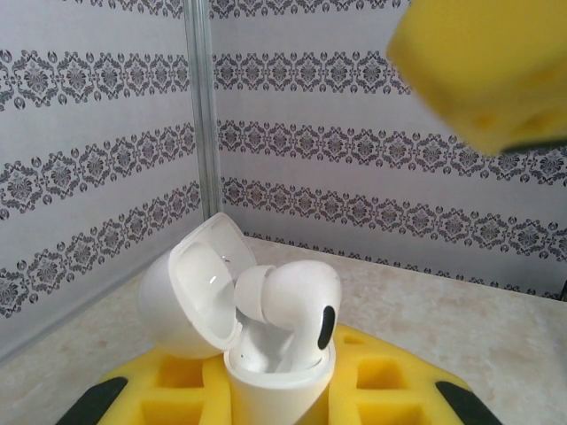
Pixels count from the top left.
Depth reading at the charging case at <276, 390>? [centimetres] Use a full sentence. From the lens, the charging case at <276, 390> is about 5.7 centimetres away.
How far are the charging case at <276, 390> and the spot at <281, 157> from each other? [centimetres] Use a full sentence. The actual distance between the charging case at <276, 390> and the spot at <281, 157> is close to 70.6 centimetres.
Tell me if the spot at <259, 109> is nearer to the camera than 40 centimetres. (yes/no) No.
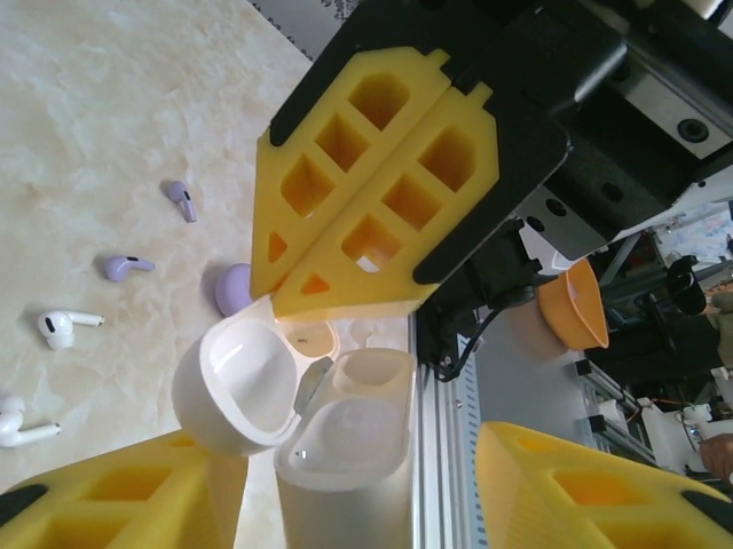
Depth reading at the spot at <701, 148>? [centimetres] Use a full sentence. From the lens, the spot at <701, 148> is about 9.4 centimetres away.
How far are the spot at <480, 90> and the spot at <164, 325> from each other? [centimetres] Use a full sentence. The actual distance between the spot at <480, 90> and the spot at <164, 325> is close to 27.0 centimetres.
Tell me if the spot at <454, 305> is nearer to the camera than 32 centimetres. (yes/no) No.
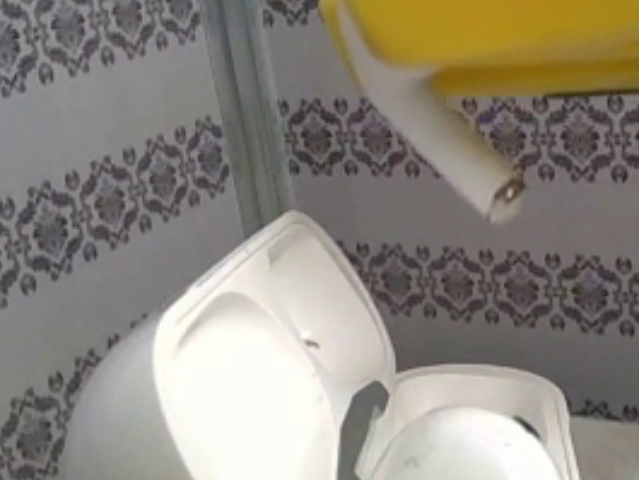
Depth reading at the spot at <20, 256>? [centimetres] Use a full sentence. From the lens, the spot at <20, 256> is about 68.0 centimetres away.
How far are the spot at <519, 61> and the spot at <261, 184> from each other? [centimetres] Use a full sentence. The actual distance between the spot at <519, 61> and the spot at <261, 184> is close to 78.7 centimetres.
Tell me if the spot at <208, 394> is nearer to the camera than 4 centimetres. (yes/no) No.
